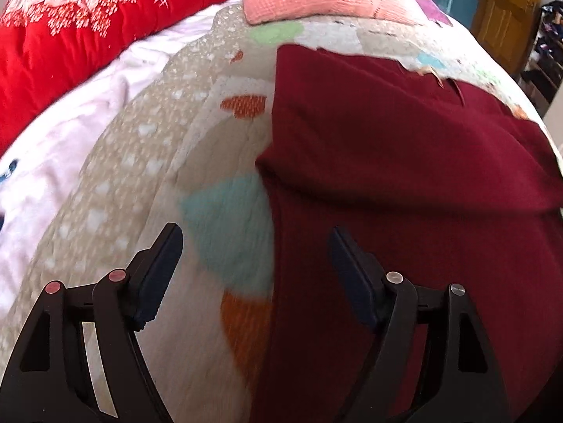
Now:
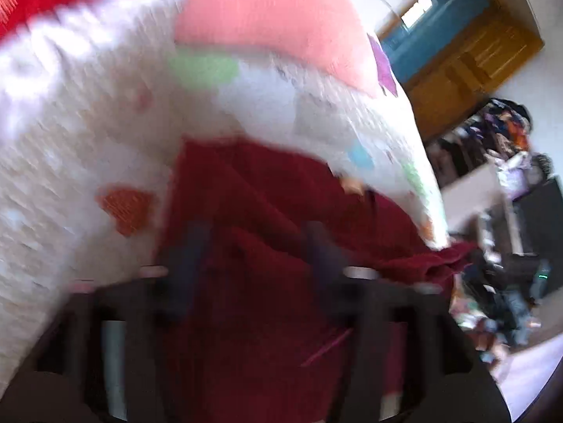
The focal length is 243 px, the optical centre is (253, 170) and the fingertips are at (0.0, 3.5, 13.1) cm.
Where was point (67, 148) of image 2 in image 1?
[187, 87]
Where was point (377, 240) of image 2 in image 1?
[470, 110]
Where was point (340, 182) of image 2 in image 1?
[416, 72]
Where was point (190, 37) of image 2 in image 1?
[257, 18]
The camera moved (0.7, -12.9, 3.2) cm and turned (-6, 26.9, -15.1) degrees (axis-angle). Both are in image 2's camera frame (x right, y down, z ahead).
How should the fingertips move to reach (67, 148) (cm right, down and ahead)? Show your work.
Same point in image 1: (187, 87)
Lens distortion: large, but it mostly cancels out here
Corrected for the turn = (187, 87) rotated by (6, -26.9, 15.1) degrees = (67, -8)
Disparity in y = -8 - 148 = -156 px
Pixels from centre = -8 - 170 = -178 px
Depth = (focal length × move down - pixels from centre × move ahead) / disparity = (243 × (-12.9) - (-178) × 3.2) / (-156) = (-3134.7 - (-569.6)) / (-156) = -2565.1 / (-156) = 16.4 cm
Right of the camera ≈ -16.1 cm
Down from the camera ≈ -1.9 cm
Offset = (right, down, depth) - fingertips = (-16.1, -1.9, 16.4) - (0.0, 3.5, 13.1) = (-16.1, -5.4, 3.3) cm
Between the fingers? no
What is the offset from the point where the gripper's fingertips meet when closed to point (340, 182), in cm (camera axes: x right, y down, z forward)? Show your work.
Same point in image 1: (416, 72)
Lens distortion: too large to triangulate
Depth ≈ 28.5 cm
Right of the camera ≈ 10.7 cm
Down from the camera ≈ 1.4 cm
Offset = (right, down, depth) - fingertips = (10.7, 1.4, 28.5) - (0.0, 3.5, 13.1) = (10.7, -2.1, 15.4) cm
Between the fingers? no
